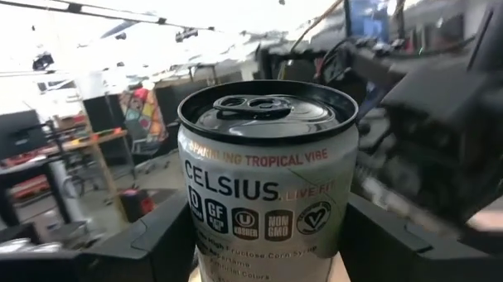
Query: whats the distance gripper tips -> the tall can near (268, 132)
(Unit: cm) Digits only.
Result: 4.8
